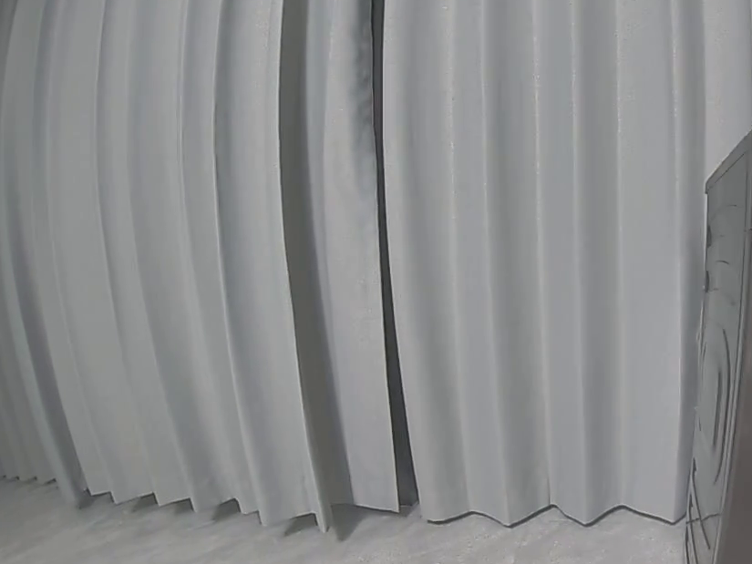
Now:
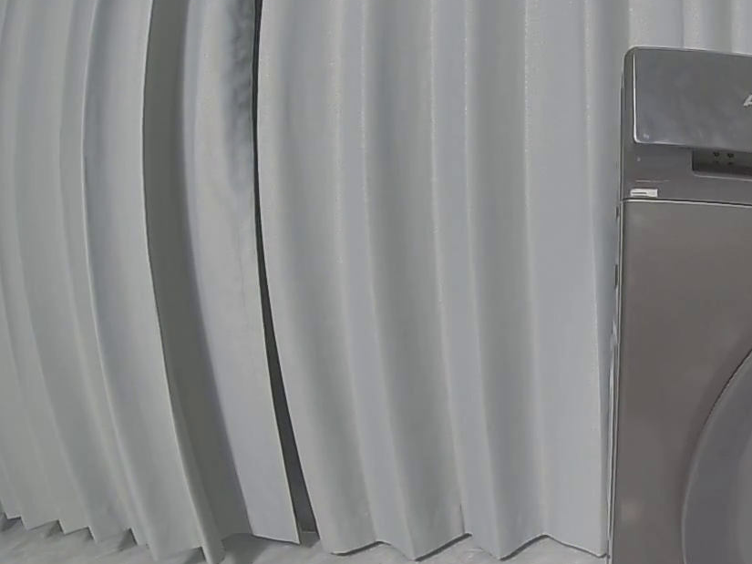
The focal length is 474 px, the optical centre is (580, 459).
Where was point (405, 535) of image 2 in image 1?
[502, 503]
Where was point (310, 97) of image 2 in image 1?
[428, 116]
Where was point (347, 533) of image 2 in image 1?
[446, 503]
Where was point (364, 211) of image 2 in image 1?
[481, 220]
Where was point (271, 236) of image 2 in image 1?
[395, 237]
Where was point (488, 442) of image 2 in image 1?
[582, 421]
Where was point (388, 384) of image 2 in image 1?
[497, 368]
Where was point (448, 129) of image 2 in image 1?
[555, 152]
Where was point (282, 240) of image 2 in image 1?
[405, 241]
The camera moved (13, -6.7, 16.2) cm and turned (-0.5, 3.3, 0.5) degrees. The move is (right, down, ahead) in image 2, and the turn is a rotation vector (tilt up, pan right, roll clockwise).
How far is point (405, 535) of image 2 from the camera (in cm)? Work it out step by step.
Same point in image 1: (502, 503)
Lens distortion: too large to triangulate
Depth ≈ 106.4 cm
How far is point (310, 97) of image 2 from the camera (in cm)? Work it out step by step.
Same point in image 1: (428, 116)
Lens distortion: too large to triangulate
Depth ≈ 70.6 cm
